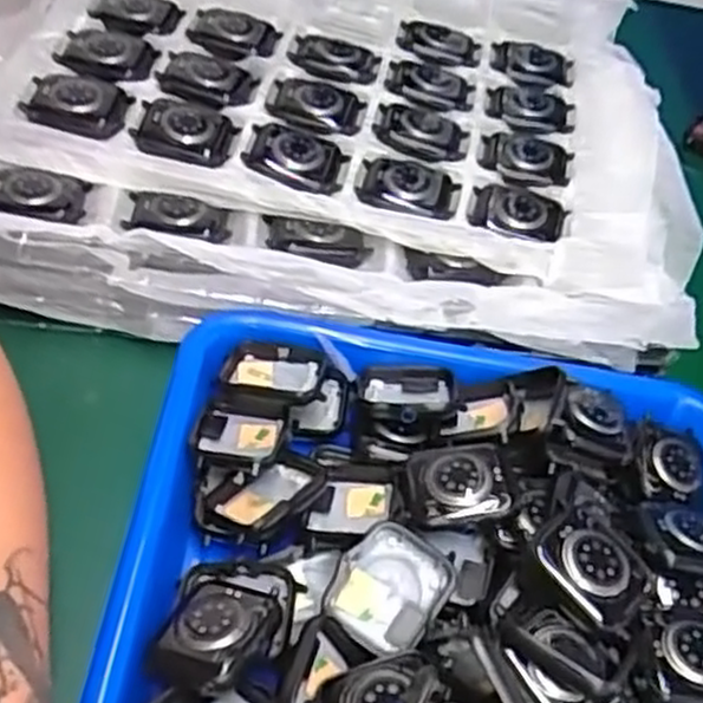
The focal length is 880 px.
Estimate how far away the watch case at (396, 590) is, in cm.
32.1
